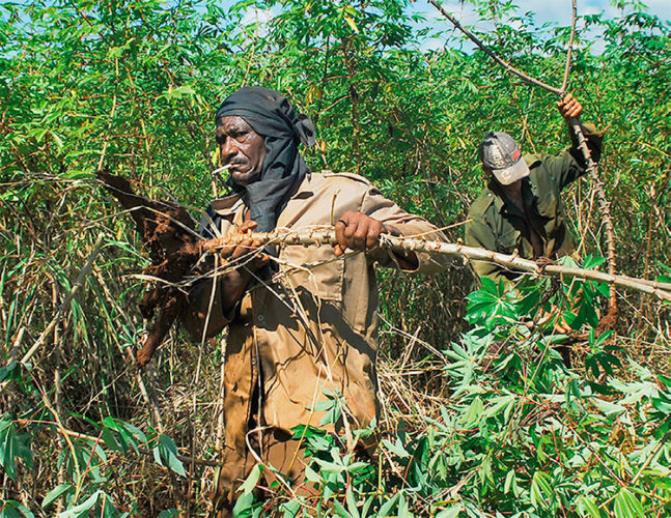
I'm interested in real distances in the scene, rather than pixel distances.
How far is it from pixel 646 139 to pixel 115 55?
115 inches

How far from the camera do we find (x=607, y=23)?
3971mm

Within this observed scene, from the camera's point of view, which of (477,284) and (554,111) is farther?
(554,111)

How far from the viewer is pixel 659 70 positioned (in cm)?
377

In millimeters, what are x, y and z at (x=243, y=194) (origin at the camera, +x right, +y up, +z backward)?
(-291, 204, -2148)

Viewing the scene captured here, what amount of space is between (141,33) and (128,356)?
1393 mm

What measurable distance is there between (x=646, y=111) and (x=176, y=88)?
8.81 ft

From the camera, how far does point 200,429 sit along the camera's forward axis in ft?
9.52

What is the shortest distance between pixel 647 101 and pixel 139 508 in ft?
11.0

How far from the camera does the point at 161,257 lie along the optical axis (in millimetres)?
1835

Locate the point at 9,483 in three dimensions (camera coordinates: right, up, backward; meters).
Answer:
(-1.25, -0.86, -2.61)

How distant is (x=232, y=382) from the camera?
6.77ft

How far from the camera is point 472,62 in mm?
4285

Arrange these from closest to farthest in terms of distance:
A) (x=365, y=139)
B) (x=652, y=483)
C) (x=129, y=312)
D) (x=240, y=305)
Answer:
(x=652, y=483)
(x=240, y=305)
(x=129, y=312)
(x=365, y=139)

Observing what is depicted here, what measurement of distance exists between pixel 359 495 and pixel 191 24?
223 cm

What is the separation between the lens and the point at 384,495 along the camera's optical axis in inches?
68.4

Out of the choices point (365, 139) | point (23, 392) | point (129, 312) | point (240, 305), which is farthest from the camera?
point (365, 139)

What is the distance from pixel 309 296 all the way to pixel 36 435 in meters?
1.18

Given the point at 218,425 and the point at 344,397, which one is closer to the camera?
the point at 344,397

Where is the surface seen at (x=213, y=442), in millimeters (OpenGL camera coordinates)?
(-500, -753, -2789)

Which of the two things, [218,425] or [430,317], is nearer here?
[218,425]

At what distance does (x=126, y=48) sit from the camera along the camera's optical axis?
2639mm

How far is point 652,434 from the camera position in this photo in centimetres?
180
